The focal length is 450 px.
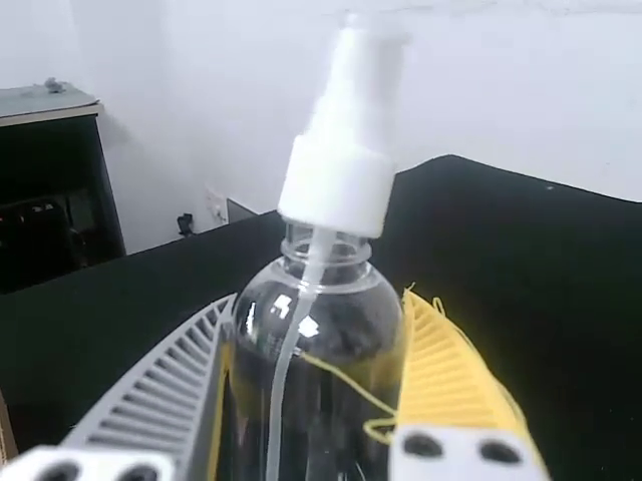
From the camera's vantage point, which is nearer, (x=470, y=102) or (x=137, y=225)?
(x=470, y=102)

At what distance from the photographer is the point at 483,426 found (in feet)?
0.270

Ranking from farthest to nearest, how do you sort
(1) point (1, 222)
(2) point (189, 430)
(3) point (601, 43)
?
1. (1) point (1, 222)
2. (3) point (601, 43)
3. (2) point (189, 430)

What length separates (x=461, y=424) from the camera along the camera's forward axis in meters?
0.084

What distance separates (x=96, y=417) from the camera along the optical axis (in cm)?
8.4

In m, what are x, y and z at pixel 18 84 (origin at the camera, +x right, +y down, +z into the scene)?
(-0.926, -0.484, 1.386)

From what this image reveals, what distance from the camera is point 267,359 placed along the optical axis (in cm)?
10.2

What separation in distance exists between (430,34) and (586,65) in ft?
0.769

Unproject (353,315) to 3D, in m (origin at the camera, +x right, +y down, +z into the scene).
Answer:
(0.007, 0.016, 0.103)

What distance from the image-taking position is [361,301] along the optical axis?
4.14 inches

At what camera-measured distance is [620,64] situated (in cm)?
53.2

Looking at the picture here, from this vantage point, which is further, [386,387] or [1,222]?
[1,222]

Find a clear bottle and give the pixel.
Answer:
(310, 351)

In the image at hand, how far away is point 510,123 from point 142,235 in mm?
1379

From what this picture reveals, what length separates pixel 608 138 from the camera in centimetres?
56.5

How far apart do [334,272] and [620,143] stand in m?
0.594

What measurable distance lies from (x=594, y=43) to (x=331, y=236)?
0.599 metres

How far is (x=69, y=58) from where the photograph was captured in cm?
144.5
